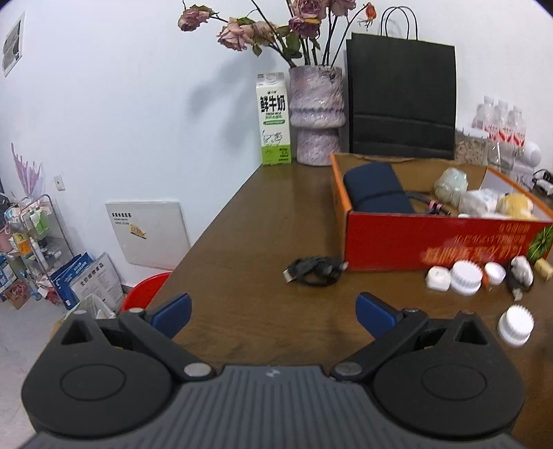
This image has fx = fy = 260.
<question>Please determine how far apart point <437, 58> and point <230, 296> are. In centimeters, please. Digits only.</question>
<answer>63.1</answer>
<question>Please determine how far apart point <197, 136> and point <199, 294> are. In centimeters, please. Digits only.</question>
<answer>63.9</answer>
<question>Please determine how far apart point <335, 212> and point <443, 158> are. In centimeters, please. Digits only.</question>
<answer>36.7</answer>
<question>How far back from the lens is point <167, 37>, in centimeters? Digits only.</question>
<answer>59.3</answer>
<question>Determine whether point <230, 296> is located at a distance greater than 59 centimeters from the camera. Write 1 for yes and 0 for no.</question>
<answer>0</answer>
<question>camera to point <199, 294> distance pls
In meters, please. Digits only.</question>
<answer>0.258</answer>
